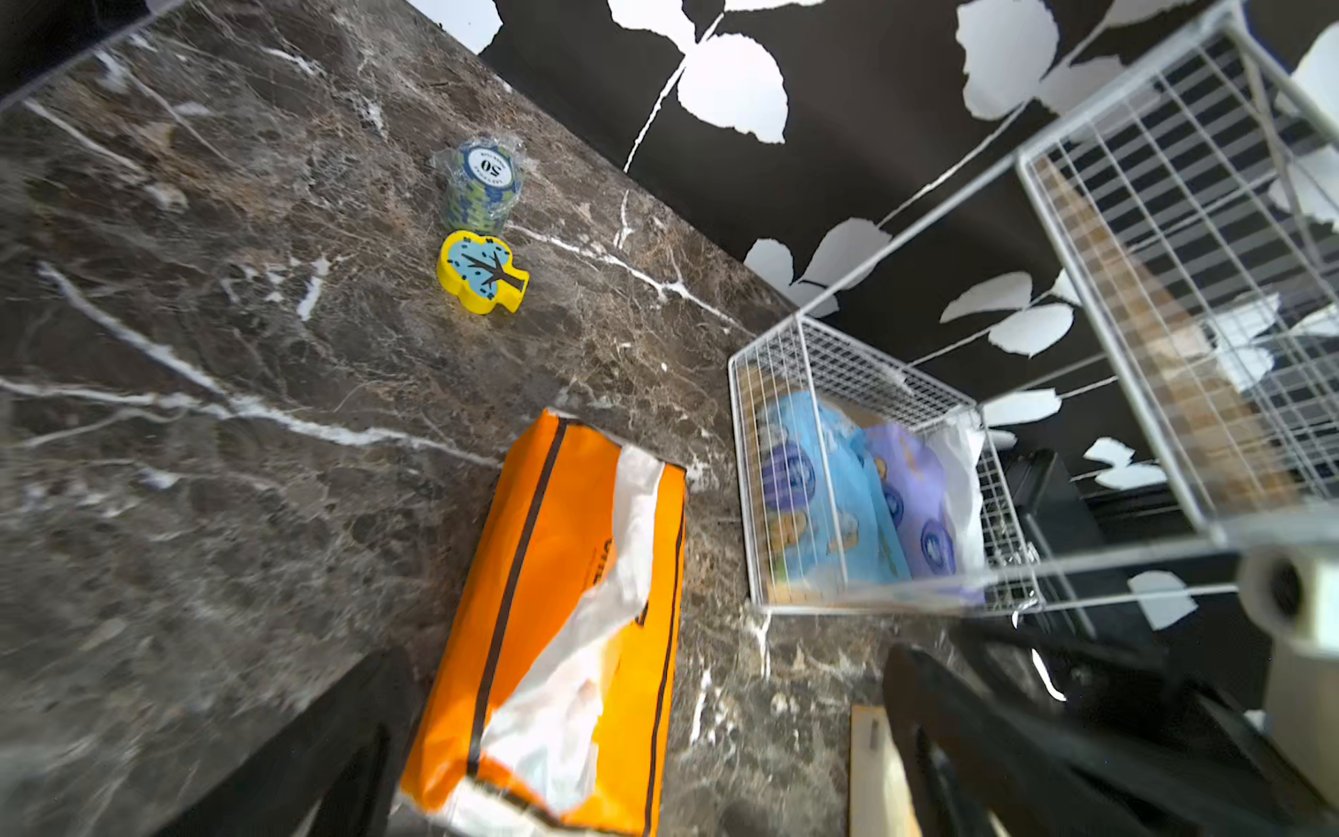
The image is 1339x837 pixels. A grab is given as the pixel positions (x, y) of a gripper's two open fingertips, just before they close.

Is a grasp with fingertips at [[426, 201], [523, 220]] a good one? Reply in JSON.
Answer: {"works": true}

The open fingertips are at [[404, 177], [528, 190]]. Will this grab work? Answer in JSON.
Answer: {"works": true}

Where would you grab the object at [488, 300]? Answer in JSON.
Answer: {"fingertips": [[416, 217], [534, 225]]}

